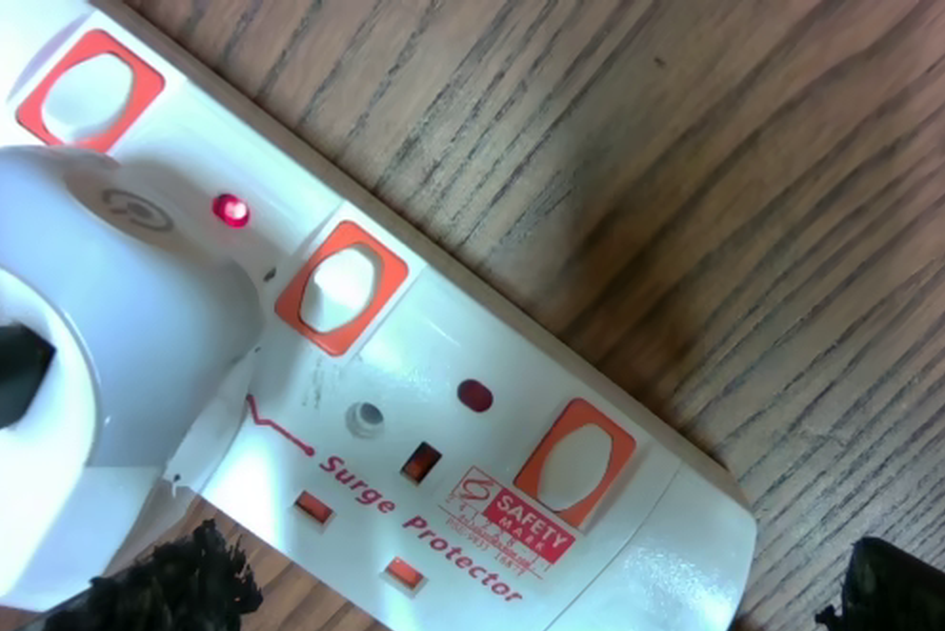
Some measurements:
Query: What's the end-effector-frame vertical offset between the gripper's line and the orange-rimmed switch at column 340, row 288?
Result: 3.3 cm up
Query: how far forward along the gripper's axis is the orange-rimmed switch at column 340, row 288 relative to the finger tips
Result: 3.5 cm
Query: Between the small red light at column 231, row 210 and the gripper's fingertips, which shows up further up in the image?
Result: the small red light at column 231, row 210
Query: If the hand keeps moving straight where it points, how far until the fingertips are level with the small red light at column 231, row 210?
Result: 3.7 cm
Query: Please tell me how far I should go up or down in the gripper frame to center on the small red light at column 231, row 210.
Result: 4.6 cm up
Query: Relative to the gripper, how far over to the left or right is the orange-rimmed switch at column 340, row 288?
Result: 3.8 cm to the left
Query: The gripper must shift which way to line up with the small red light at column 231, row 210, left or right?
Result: left
